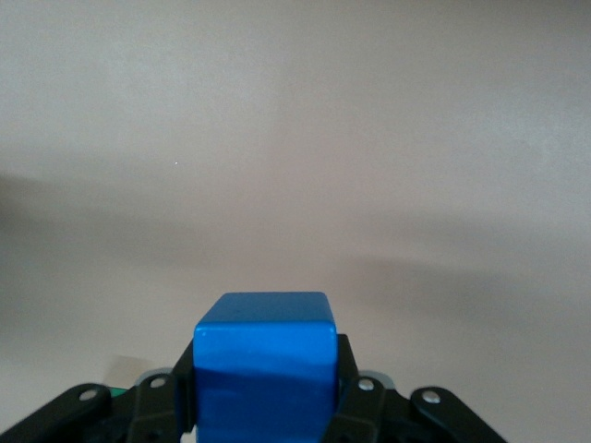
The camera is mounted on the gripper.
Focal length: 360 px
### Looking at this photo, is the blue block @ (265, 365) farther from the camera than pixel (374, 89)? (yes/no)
no

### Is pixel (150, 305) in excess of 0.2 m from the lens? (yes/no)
yes

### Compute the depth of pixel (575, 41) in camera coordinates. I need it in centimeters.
around 36.0 cm

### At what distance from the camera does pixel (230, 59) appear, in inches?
around 15.2 in

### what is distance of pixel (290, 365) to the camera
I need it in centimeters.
around 12.1 cm

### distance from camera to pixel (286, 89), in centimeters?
around 39.0 cm

